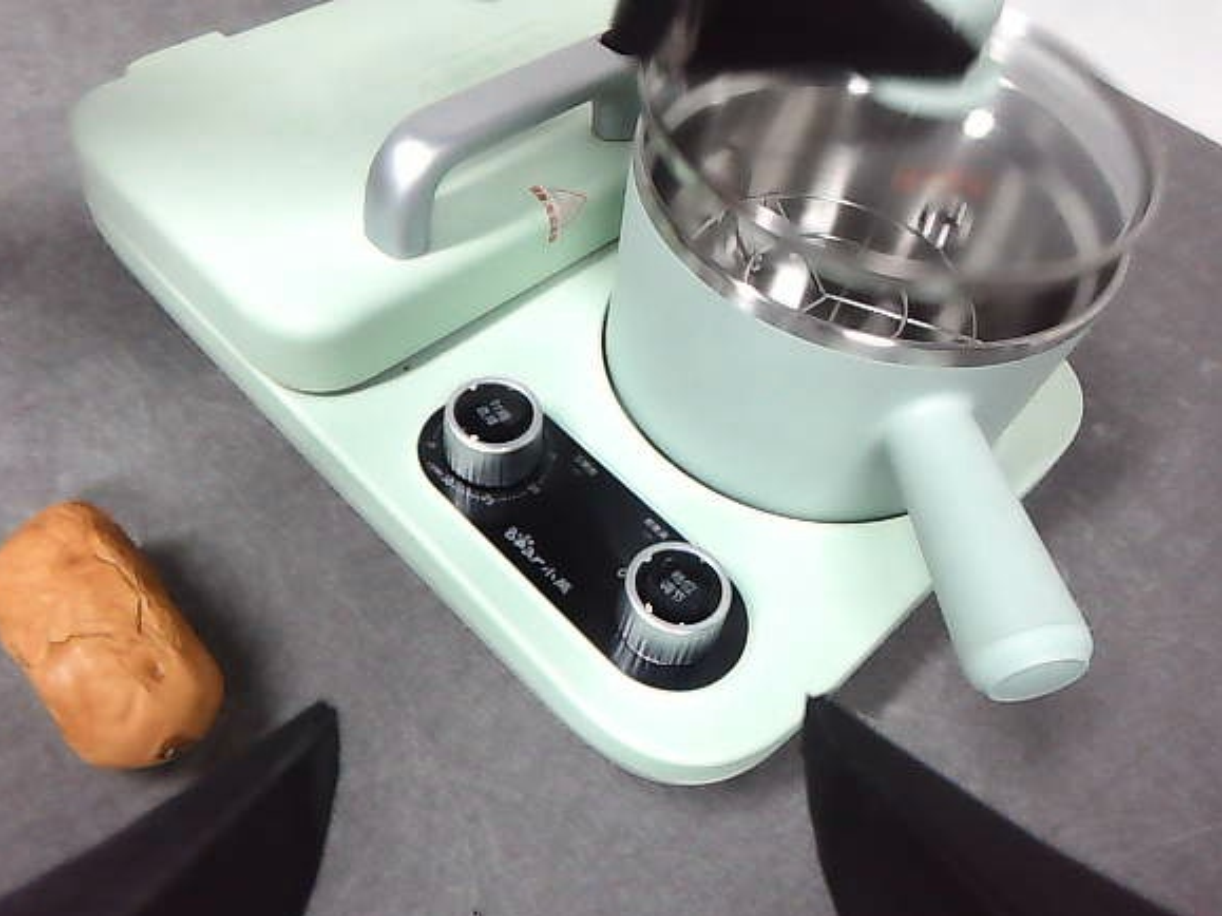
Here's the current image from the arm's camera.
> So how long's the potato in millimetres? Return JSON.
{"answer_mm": 91}
